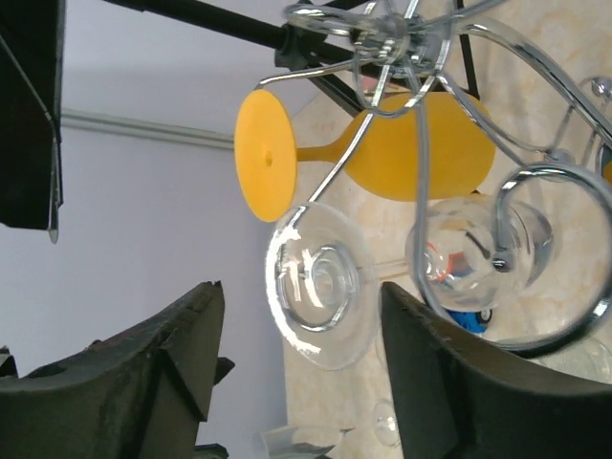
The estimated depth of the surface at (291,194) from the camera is 0.224 m.
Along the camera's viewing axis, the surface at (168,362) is 0.088 m out.
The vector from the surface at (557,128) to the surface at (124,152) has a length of 0.822 m.
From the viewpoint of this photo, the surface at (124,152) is 0.910 m away.
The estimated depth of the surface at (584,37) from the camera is 0.404 m.
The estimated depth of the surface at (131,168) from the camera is 0.910 m.
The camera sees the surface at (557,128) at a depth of 0.423 m.
